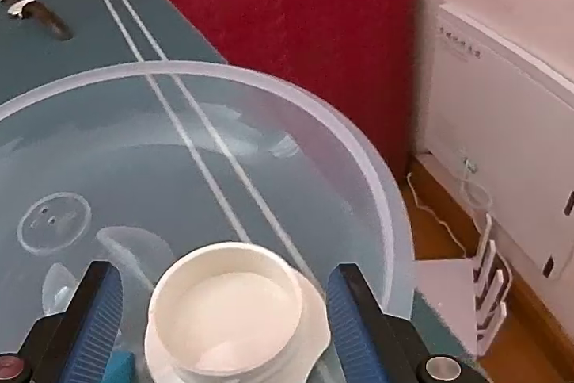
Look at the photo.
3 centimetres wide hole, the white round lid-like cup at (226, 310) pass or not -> No.
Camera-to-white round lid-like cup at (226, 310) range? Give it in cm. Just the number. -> 15.7
